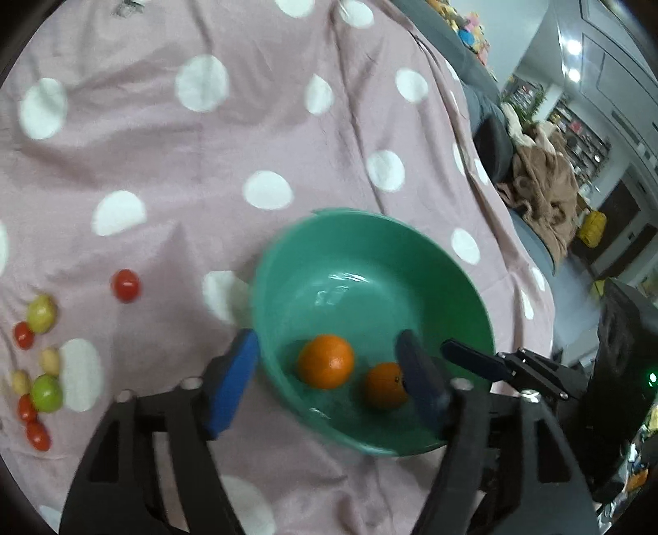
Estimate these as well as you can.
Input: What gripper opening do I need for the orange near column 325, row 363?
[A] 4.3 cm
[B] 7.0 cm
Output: [A] 4.3 cm
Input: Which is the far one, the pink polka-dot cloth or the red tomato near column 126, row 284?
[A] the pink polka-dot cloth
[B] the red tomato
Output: [A] the pink polka-dot cloth
